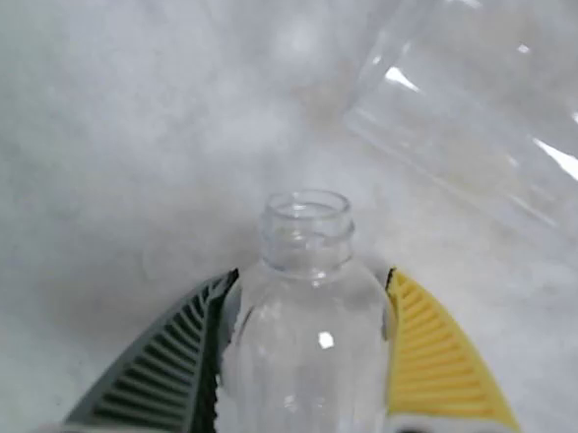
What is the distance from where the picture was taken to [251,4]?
11.2 cm

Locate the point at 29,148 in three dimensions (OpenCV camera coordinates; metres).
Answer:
(-0.073, -0.019, 0.125)

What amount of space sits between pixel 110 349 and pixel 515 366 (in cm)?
12.9

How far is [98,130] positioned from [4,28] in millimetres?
34

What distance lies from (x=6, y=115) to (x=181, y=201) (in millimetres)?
52

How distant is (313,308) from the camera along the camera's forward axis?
13.2 centimetres

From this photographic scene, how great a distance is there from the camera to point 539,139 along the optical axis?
0.119m

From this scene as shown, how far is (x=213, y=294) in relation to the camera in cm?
14.2

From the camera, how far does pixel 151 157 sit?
4.90 inches

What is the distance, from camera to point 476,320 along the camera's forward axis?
0.137 metres

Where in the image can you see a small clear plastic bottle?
[306, 346]

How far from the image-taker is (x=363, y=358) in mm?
125

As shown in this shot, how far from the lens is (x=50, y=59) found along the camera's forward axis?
118 mm

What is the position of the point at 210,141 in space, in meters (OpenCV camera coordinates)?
(-0.022, -0.021, 0.122)

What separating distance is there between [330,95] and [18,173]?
9.1cm
